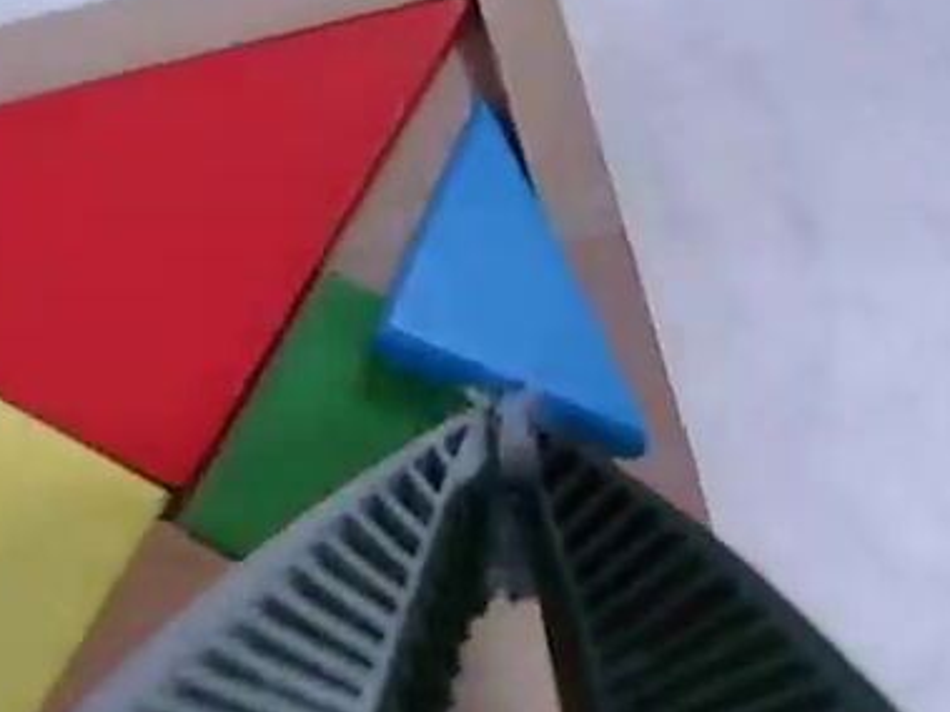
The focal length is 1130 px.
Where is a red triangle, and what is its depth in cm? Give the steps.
Position in the image: (99, 246)
Opposite edges: (100, 80), (194, 470)
Apparent span = sqrt((194 - 100)**2 + (470 - 80)**2) = 401 px
Actual span ~ 4.6 cm
Depth = focal length * actual span / apparent span = 1130 * 4.6 / 401 = 13.0 cm
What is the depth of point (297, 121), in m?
0.134
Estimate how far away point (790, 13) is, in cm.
15.1
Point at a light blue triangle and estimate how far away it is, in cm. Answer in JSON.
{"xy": [490, 309], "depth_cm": 13.0}
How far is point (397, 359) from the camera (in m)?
0.126
